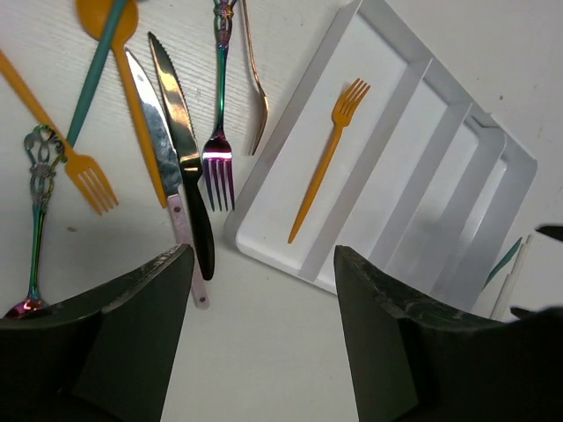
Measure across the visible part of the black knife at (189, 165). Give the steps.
True size: about 20.0 cm
Edge pixels: (163, 47), (213, 273)
Size in the image = sqrt((213 - 163)^2 + (273 - 47)^2) = 231 px
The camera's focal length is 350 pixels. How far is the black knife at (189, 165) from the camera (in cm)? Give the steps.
Depth = focal length * true size / size in the image = 350 * 20.0 / 231 = 30.3 cm
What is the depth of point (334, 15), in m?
0.33
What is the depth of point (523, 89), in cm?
47.6
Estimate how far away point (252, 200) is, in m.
0.30
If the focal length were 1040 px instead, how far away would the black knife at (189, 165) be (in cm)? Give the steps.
Depth = focal length * true size / size in the image = 1040 * 20.0 / 231 = 90.0 cm
